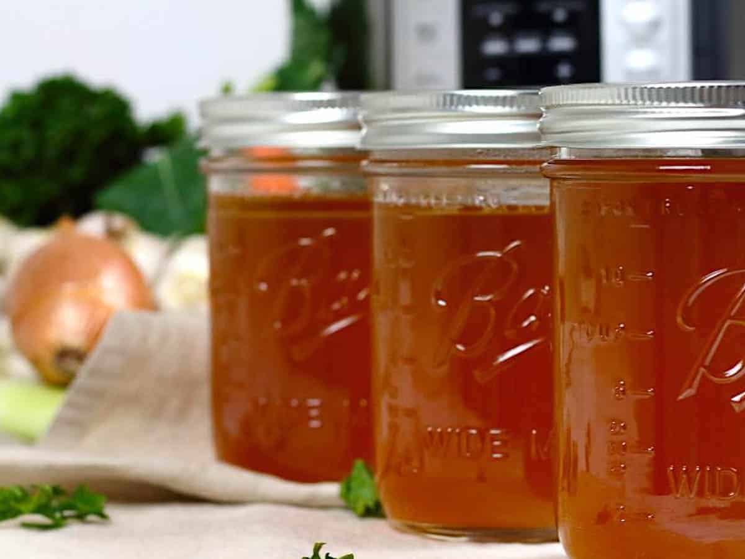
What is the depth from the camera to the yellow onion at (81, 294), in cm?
92.0
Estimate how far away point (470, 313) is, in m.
0.648
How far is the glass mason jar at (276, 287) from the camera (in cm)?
71.9
